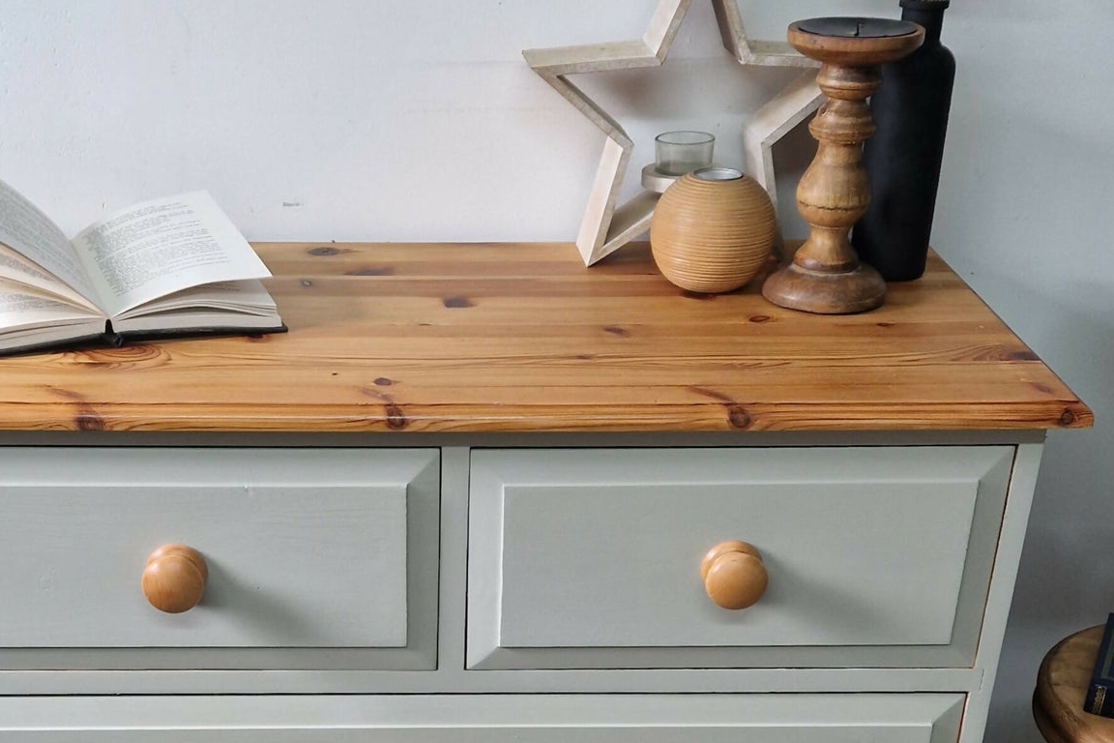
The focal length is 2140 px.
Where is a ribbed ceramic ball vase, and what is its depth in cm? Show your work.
Location: (712, 230)
Opposite edges: (671, 281), (753, 179)
Size in the image = sqrt((753 - 671)**2 + (281 - 179)**2) = 131 px
Real size ~ 10.5 cm
Distance = focal length * real size / size in the image = 2140 * 10.5 / 131 = 171.5 cm
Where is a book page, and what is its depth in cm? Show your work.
Location: (162, 252)
Opposite edges: (82, 261), (245, 242)
Size in the image = sqrt((245 - 82)**2 + (261 - 242)**2) = 164 px
Real size ~ 13.1 cm
Distance = focal length * real size / size in the image = 2140 * 13.1 / 164 = 170.9 cm
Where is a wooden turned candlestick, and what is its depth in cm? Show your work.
Location: (837, 162)
Opposite edges: (821, 311), (857, 16)
Size in the image = sqrt((857 - 821)**2 + (311 - 16)**2) = 297 px
Real size ~ 23.1 cm
Distance = focal length * real size / size in the image = 2140 * 23.1 / 297 = 166.4 cm
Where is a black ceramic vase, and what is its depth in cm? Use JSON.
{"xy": [907, 150], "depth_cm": 173.6}
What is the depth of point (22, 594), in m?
1.61
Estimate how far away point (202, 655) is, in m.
1.64
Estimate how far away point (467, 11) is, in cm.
180.5
